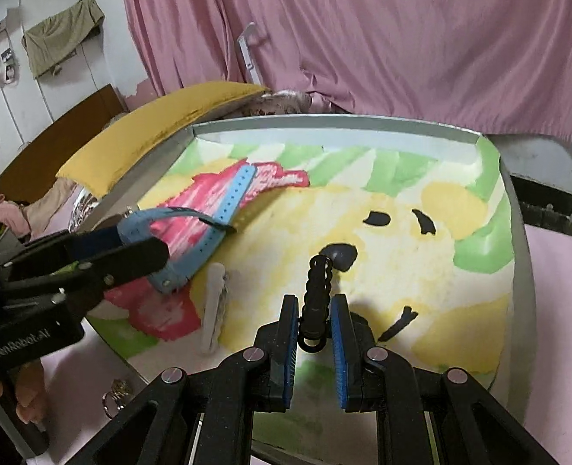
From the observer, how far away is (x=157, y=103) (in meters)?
0.647

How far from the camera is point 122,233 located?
142 millimetres

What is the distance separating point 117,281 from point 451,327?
162 mm

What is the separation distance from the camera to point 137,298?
0.166 m

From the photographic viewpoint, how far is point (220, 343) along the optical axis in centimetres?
13.2

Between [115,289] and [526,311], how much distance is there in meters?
0.258

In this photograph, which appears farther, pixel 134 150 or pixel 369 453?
pixel 134 150

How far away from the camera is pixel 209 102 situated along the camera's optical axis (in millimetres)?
654

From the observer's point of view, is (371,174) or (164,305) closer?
(164,305)

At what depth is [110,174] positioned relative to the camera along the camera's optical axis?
0.450 m

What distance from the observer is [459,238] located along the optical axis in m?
0.141

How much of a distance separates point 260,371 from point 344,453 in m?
0.056

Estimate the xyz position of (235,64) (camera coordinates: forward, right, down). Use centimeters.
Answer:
(120.0, -28.9, -89.6)

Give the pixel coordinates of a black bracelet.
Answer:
(318, 290)

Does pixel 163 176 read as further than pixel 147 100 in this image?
No

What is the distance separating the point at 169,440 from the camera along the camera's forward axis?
0.044m

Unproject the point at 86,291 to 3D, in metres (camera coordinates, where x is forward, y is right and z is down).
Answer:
(0.088, -0.086, 0.024)

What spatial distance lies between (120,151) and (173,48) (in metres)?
1.337
